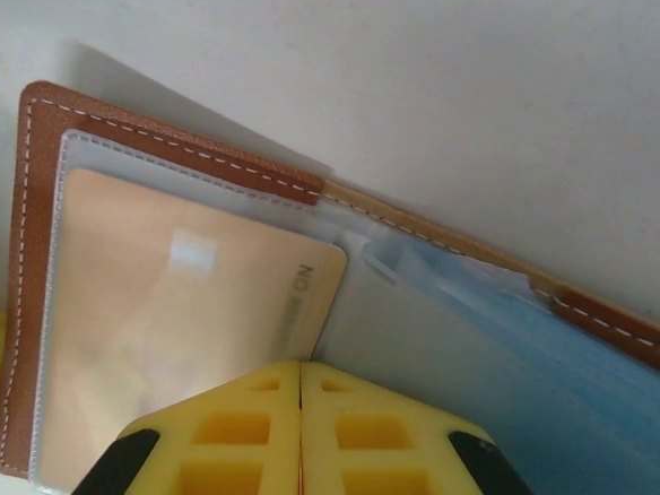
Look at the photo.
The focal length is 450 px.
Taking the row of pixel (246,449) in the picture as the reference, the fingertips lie above it.
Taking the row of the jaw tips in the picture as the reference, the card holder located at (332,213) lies above it.
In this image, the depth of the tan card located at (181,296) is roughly 3.5 in.
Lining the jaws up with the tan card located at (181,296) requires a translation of 1.0 in left and 0.8 in up.
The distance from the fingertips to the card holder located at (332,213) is 1.5 in.
